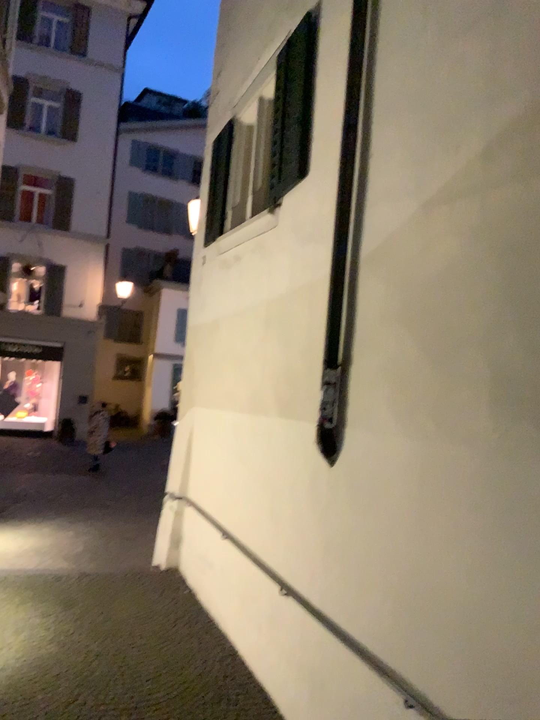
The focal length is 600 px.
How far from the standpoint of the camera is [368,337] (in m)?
3.41

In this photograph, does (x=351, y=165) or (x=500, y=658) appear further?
(x=351, y=165)

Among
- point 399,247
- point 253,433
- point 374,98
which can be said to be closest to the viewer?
point 399,247

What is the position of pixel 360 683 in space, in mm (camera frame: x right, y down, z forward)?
(471, 1715, 3104)

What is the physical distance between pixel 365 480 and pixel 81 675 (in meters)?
2.77

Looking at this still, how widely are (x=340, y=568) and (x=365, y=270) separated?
5.65 ft

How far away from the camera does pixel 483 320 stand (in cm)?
252

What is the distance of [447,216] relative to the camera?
281 cm

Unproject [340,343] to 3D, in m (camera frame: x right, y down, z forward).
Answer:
(0.43, -0.05, 3.57)

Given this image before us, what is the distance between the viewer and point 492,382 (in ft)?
8.01

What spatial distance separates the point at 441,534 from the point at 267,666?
2313 millimetres

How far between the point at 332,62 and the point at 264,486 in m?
3.13

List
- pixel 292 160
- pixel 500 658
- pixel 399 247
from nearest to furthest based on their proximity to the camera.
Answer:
pixel 500 658 < pixel 399 247 < pixel 292 160

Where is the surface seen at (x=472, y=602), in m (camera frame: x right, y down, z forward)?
(0.82, 1.01, 2.41)

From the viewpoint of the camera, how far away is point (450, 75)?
2869mm

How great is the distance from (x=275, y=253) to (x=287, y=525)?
85.0 inches

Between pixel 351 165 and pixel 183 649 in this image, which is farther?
pixel 183 649

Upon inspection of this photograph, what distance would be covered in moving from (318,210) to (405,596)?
254cm

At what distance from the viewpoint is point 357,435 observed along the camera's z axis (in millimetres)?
3426

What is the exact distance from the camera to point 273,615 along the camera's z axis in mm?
4242

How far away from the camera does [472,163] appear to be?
8.74 feet

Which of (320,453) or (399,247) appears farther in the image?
(320,453)

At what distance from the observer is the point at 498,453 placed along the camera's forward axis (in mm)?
2367
